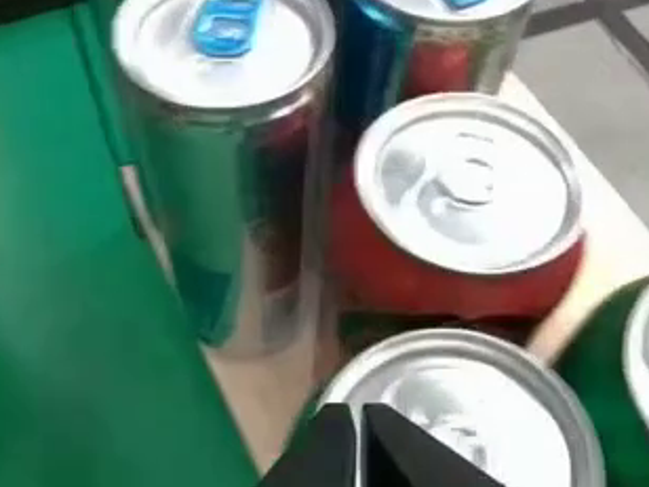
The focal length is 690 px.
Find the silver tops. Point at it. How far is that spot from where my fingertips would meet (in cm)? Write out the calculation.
Where the fingertips would meet: pixel (369, 438), depth ~ 10.9 cm
Silver tops: pixel (479, 431), depth ~ 12.7 cm
Ahead = object depth - fingertip depth = 12.7 - 10.9 = 1.8 cm
Right of the fingertips ~ 2.2 cm
Down from the fingertips ~ 0.2 cm
Total distance = sqrt(ahead**2 + right**2 + down**2) = sqrt(1.8**2 + 2.2**2 + 0.2**2) = 2.8 cm
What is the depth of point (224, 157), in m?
0.169
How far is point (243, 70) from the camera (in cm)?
16.0
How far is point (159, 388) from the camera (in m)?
0.309
